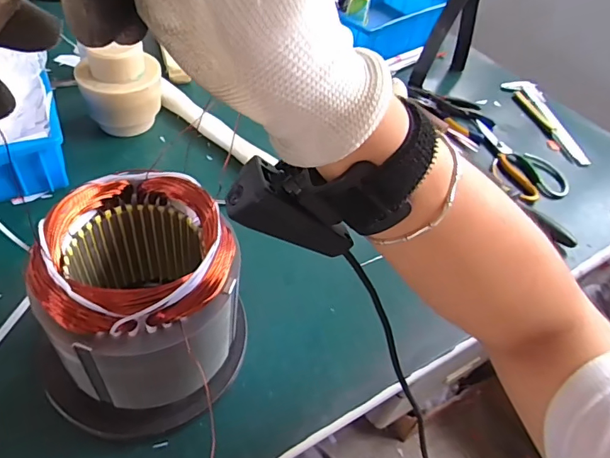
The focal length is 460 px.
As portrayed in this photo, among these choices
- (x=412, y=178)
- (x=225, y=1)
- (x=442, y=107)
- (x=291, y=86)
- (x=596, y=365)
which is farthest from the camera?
(x=442, y=107)

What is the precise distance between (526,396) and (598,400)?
4.5cm

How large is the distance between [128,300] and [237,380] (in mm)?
181

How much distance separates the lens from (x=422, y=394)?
1.14 m

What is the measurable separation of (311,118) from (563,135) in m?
0.79

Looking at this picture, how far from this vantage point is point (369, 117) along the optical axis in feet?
0.53

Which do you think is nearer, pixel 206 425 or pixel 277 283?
pixel 206 425

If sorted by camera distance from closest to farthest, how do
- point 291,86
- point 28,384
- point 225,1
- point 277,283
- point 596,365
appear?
point 225,1 → point 291,86 → point 596,365 → point 28,384 → point 277,283

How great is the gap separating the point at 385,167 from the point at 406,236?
45mm

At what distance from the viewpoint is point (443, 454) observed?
3.949 ft

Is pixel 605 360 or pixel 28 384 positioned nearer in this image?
pixel 605 360

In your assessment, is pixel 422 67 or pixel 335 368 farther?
pixel 422 67

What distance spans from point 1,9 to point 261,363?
0.39 meters

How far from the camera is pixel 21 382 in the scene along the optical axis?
1.351 ft

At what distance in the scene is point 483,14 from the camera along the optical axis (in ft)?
5.33

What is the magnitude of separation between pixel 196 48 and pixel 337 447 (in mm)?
1209

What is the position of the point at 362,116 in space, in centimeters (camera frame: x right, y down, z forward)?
(2.0, -4.0, 16.0)

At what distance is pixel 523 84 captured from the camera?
2.953 ft

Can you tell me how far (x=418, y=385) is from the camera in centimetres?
113.5

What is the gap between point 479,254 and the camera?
9.08 inches

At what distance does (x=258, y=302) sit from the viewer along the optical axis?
0.49 meters

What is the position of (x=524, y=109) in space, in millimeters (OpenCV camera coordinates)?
(402, -221, 867)

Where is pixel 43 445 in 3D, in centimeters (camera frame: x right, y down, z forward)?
(-22.4, 18.4, 38.2)
